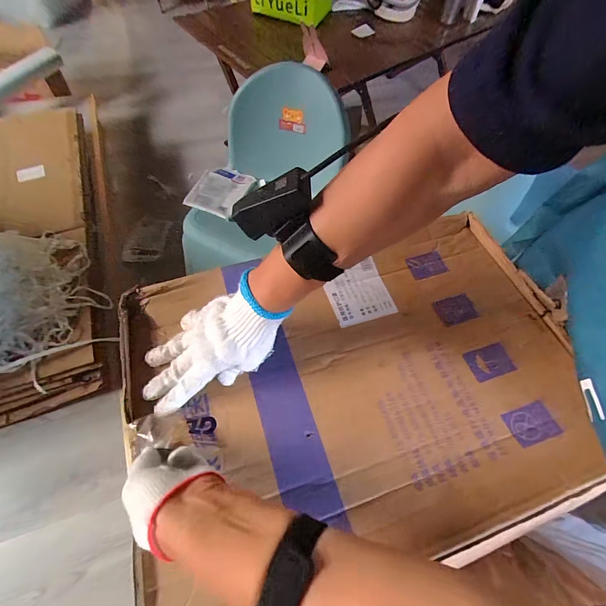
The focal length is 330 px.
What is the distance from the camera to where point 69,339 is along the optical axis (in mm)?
707

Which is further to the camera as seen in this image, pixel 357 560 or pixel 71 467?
pixel 71 467

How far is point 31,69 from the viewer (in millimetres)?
1238

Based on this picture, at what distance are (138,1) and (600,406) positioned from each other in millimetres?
2752

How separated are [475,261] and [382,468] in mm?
349

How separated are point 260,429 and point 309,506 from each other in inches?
3.71

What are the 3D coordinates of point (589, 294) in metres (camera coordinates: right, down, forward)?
(0.214, -0.006, 0.249)

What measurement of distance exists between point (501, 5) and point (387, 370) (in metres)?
1.74

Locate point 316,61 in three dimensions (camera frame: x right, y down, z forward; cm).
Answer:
(4.1, -72.2, 99.8)

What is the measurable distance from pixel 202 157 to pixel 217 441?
1327 mm

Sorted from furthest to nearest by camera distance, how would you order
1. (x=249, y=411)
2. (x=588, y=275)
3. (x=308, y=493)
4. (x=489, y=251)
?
(x=489, y=251), (x=249, y=411), (x=308, y=493), (x=588, y=275)

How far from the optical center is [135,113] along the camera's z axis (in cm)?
145.1

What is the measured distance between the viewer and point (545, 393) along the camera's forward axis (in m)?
0.42

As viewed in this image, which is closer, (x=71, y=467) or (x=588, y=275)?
(x=588, y=275)

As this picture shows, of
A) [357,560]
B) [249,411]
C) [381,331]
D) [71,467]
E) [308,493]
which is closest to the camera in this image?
[357,560]

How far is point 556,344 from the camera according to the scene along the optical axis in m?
0.45

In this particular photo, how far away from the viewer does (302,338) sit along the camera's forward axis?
45.7cm

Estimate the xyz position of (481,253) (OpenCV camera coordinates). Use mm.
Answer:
(286, -79, 534)

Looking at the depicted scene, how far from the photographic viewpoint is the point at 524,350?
1.488ft

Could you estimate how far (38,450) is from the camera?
70.3cm

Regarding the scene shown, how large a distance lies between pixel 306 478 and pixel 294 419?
0.212ft

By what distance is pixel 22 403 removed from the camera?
70.7 cm

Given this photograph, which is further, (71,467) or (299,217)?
(71,467)
